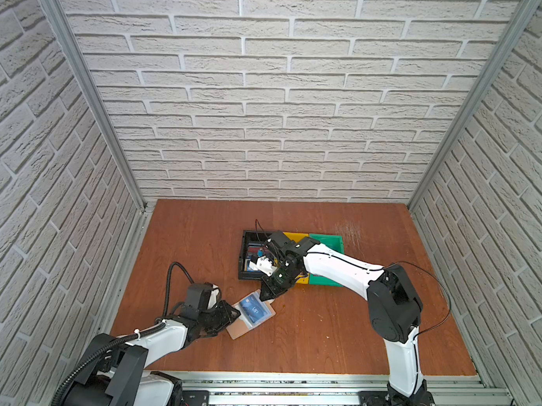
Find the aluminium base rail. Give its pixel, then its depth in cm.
(234, 403), 77.0 cm
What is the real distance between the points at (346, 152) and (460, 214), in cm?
45.4
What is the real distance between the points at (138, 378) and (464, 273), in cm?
101.3
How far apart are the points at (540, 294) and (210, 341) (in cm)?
87.7
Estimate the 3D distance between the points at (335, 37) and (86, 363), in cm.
94.8
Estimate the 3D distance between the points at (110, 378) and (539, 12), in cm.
127.3
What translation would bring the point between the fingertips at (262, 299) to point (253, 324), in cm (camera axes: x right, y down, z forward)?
-2.8, 8.4, 1.1
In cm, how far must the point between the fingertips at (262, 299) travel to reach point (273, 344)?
13.9
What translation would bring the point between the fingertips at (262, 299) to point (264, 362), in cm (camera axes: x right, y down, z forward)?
0.6, 17.4, -5.1
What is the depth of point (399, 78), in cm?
88.2
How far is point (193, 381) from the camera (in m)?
0.82
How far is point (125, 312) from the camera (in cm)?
92.8
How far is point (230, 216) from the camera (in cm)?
121.1
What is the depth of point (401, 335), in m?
0.53
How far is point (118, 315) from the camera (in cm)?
92.0
